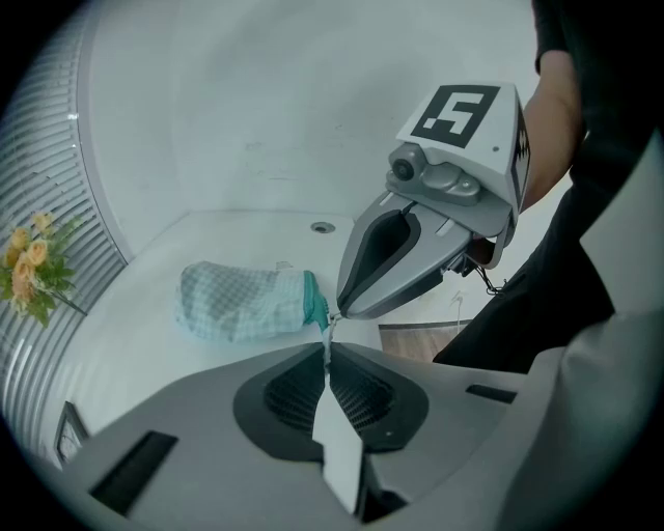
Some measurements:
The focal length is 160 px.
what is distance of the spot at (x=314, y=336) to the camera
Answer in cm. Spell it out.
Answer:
twenty centimetres
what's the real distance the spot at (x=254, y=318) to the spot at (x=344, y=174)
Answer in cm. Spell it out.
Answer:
forty-four centimetres
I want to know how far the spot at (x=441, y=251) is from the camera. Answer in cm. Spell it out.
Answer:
eight centimetres
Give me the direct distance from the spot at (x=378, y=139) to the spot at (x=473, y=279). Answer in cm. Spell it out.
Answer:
eighty-six centimetres
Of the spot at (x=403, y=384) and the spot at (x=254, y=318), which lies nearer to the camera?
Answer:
the spot at (x=403, y=384)
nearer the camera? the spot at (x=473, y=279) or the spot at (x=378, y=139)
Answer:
the spot at (x=378, y=139)
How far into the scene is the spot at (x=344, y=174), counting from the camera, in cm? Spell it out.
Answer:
forty-two centimetres
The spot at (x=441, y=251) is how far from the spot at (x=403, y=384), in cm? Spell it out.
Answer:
eight centimetres
